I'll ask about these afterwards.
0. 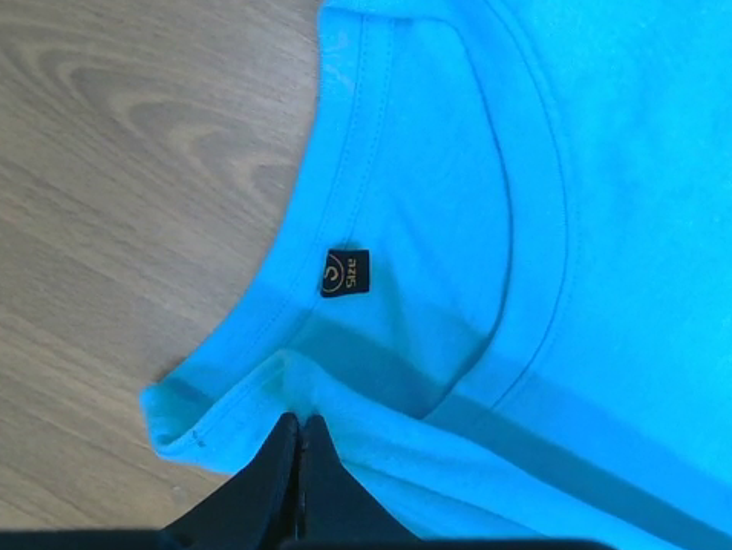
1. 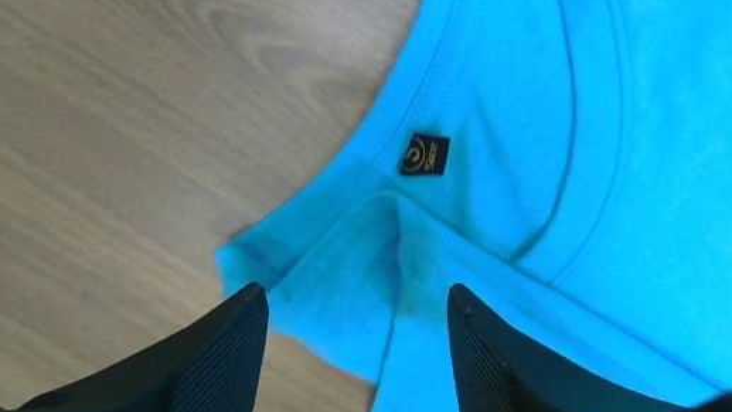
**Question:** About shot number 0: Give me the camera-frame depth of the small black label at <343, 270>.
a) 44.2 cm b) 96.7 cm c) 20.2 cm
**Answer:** c)

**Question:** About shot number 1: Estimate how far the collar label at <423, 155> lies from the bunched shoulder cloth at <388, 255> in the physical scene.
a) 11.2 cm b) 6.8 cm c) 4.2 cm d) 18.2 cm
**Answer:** c)

